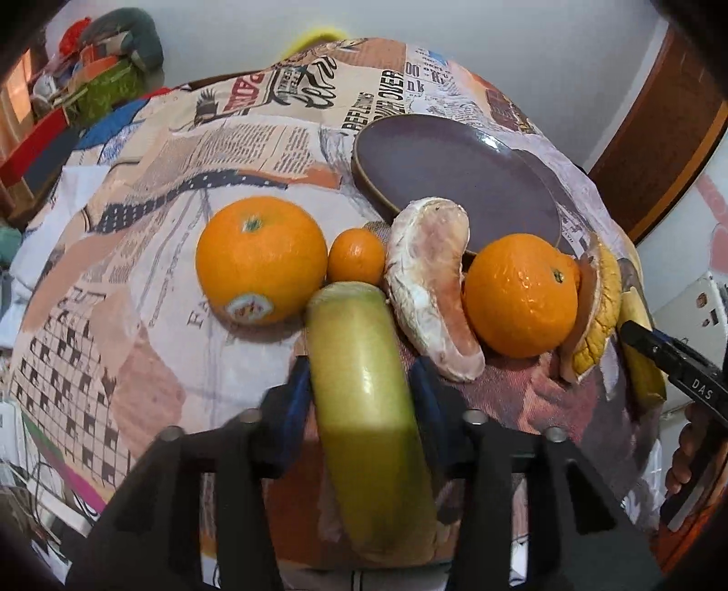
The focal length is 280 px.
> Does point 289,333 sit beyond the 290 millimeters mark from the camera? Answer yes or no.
No
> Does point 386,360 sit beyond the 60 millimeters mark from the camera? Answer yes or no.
Yes
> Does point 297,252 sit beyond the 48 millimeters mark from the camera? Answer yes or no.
Yes
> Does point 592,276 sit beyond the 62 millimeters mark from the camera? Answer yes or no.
Yes
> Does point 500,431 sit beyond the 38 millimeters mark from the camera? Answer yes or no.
Yes
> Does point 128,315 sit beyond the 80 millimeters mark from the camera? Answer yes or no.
Yes
